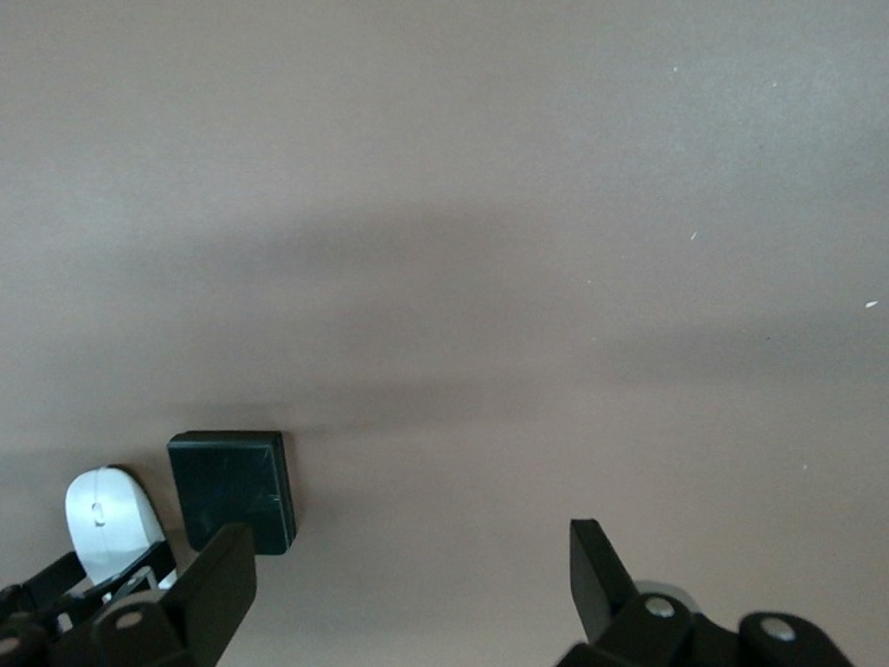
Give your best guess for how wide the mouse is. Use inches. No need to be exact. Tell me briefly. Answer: Looks like 2 inches.
